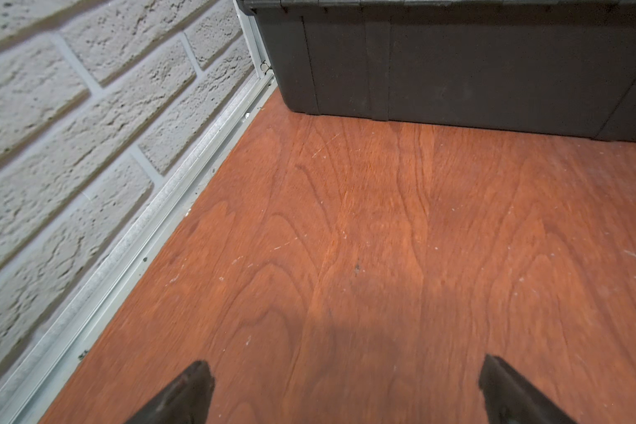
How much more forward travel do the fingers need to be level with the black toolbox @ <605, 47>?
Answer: In the gripper's forward direction, the gap from the tips to the black toolbox @ <605, 47> measures 130 mm.
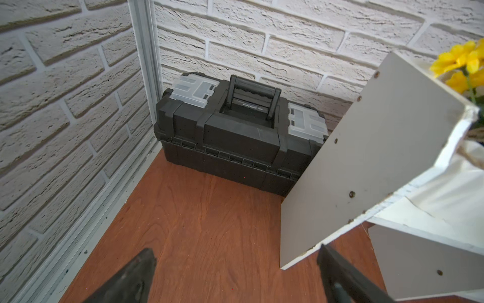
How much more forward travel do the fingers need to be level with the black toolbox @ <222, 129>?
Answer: In the gripper's forward direction, the gap from the tips to the black toolbox @ <222, 129> measures 272 mm.
